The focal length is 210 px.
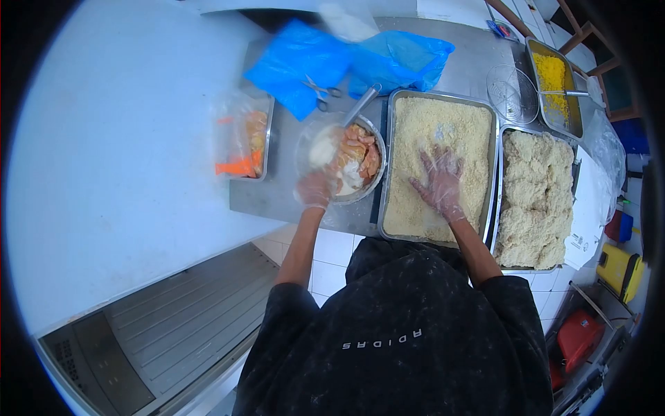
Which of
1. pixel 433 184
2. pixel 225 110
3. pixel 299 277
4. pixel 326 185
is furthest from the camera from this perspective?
pixel 225 110

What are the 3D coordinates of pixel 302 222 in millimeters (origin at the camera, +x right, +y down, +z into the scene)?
(-63, 20, 452)

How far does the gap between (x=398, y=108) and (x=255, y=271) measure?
1473 millimetres

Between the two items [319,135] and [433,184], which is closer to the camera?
[433,184]

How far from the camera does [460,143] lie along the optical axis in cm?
44.1

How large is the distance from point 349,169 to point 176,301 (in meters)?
1.195

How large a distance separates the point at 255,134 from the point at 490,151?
27.43 inches

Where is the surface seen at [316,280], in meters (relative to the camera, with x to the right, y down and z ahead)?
(-0.127, 0.538, 1.632)

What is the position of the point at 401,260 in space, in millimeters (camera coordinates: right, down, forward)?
(124, 85, 360)

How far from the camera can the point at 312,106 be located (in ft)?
1.910

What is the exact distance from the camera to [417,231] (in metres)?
0.527

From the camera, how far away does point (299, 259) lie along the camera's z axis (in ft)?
1.334

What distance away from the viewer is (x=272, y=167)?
2.230 ft

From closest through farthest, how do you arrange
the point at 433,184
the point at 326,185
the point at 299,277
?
the point at 299,277 → the point at 433,184 → the point at 326,185

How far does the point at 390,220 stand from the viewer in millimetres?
542

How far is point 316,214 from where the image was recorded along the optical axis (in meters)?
0.461

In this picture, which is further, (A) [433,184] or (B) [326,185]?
(B) [326,185]

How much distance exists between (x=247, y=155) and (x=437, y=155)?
1.795ft

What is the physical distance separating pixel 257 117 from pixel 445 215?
623 mm

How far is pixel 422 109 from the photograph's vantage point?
461 mm

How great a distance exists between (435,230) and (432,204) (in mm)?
81

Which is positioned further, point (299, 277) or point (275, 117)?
point (275, 117)

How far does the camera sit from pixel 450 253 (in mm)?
425
